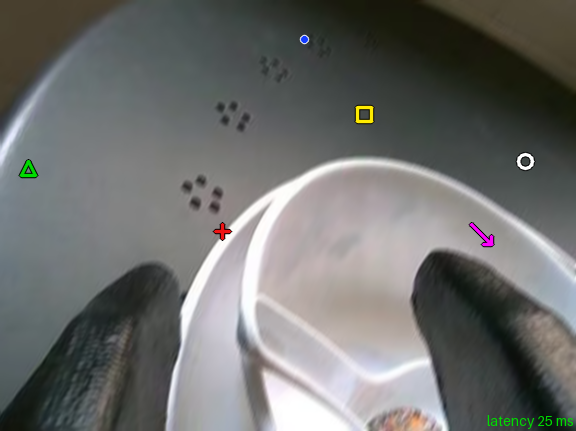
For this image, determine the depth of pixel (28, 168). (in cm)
~17.5 cm
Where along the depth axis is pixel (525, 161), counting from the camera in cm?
~37.3 cm
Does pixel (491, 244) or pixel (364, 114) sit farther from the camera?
pixel (364, 114)
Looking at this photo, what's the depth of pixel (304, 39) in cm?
~32.1 cm
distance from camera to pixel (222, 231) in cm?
~19.7 cm
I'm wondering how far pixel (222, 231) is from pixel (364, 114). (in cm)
~13.3 cm
